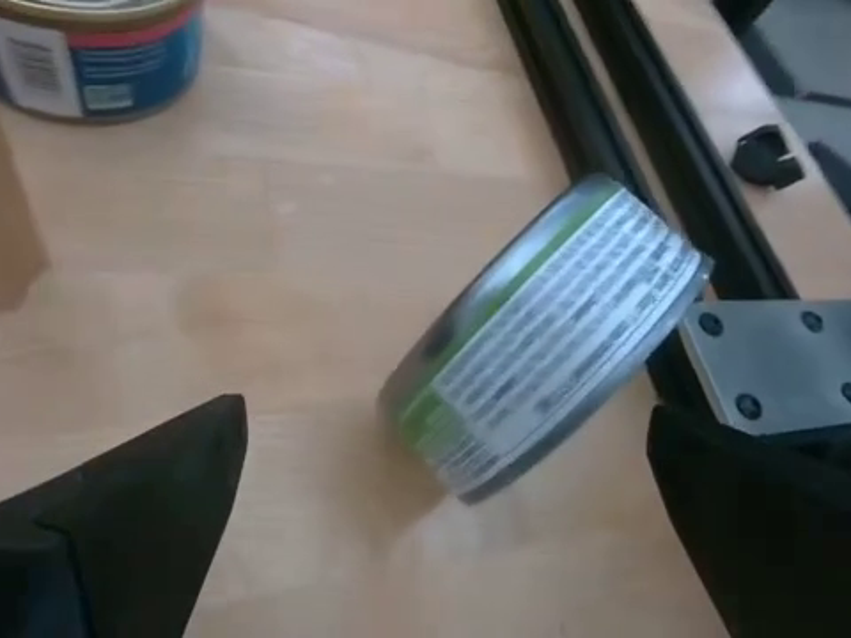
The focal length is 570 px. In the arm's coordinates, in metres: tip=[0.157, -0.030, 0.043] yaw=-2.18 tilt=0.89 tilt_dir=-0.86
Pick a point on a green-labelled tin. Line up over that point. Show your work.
Green-labelled tin: pixel (550, 337)
Where the gripper would land: (441, 428)
Offset right in the picture: about 0.015 m
Offset up in the picture: about 0.013 m
Picture right, in the arm's axes = (cos(yaw), sin(yaw)) = (cos(-2.18), sin(-2.18)) = (-0.572, -0.820)
Picture up, in the arm's axes = (-sin(yaw), cos(yaw)) = (0.820, -0.572)
Move = offset right * picture right + offset up * picture up = 0.015 * (-0.572, -0.820) + 0.013 * (0.820, -0.572) = (0.002, -0.020) m
New position = tip + move = (0.157, -0.030) + (0.002, -0.020) = (0.159, -0.050) m
Distance to move = sqrt(0.002^2 + (-0.020)^2) = 0.02010 m
Lined up before moving (within 0.02 m)? 0.02010 >= 0.02, so no
